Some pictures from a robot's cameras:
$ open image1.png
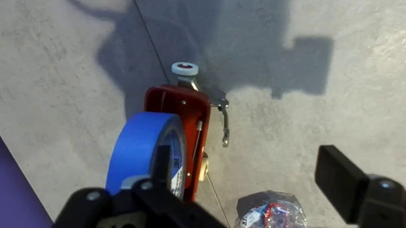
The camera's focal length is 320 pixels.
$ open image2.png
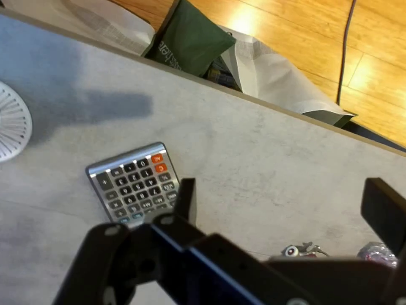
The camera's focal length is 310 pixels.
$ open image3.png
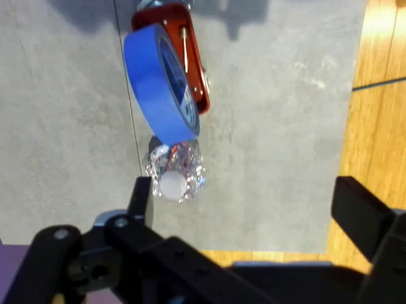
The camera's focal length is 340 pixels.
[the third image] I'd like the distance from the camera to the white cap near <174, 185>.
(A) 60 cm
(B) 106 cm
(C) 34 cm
C
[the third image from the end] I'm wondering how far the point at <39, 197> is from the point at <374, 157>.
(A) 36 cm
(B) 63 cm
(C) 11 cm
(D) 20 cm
A
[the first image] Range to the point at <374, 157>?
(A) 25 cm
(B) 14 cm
A
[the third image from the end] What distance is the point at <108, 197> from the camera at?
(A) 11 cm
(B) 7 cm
A
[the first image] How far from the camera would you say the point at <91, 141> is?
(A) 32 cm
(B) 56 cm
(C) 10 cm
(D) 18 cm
A
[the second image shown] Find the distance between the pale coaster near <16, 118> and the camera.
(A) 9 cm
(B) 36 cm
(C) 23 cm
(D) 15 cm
B
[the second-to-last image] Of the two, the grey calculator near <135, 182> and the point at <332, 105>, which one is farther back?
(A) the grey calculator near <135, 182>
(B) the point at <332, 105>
B
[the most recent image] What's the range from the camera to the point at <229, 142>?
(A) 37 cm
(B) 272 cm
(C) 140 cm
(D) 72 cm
A
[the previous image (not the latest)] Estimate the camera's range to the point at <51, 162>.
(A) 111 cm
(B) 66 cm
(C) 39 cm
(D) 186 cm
C
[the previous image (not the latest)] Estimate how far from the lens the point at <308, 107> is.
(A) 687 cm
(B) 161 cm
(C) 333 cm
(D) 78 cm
D
